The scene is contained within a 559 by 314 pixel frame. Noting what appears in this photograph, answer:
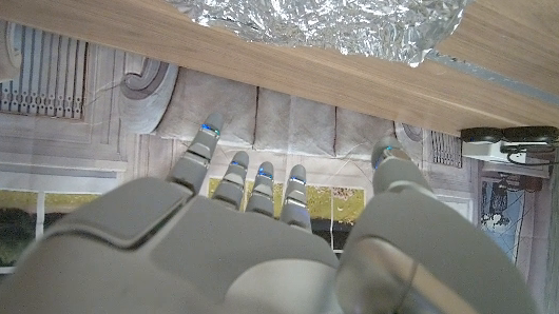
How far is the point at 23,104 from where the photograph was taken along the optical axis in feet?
1.265

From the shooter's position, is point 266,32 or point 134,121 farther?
point 134,121

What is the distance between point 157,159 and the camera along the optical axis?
1.463 feet

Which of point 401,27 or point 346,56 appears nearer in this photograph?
point 401,27

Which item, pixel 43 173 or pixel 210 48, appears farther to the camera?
pixel 43 173

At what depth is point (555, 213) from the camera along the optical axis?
0.756m

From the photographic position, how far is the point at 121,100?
42.4cm

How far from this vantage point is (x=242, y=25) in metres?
0.270

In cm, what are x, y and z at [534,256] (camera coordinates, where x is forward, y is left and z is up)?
(73.2, -78.4, -28.4)

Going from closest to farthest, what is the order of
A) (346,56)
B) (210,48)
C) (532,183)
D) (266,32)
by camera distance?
(266,32)
(346,56)
(210,48)
(532,183)

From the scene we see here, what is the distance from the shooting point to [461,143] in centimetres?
64.8

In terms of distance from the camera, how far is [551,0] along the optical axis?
18.1cm

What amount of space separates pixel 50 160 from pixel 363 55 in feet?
1.719

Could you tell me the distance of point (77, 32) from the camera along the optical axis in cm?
35.8

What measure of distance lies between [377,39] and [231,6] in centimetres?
15.8

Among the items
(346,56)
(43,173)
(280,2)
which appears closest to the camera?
(280,2)

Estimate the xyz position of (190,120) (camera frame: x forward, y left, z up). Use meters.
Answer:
(0.456, 0.174, 0.066)

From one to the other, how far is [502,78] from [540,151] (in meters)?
0.398

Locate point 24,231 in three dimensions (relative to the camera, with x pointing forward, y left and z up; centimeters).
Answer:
(39.0, 43.0, -11.6)

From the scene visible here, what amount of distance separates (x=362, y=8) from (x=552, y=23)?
15.8 centimetres

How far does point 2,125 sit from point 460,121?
85.5 cm

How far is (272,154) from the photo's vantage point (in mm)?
494

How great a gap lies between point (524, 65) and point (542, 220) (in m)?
0.773
